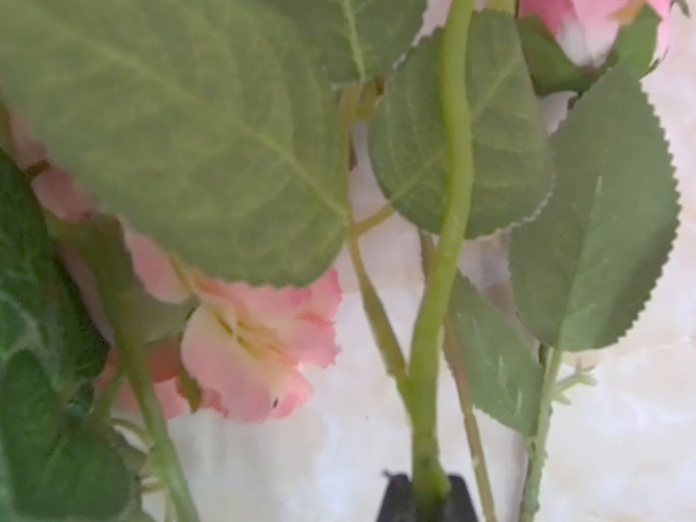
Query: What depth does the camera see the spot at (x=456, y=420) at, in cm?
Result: 16.1
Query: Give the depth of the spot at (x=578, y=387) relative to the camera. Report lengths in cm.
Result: 16.3
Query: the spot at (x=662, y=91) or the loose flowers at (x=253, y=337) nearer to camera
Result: loose flowers at (x=253, y=337)
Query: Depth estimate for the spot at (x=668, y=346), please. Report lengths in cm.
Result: 16.3
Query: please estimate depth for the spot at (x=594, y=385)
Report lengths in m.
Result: 0.162
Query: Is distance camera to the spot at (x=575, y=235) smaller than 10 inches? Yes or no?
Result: yes
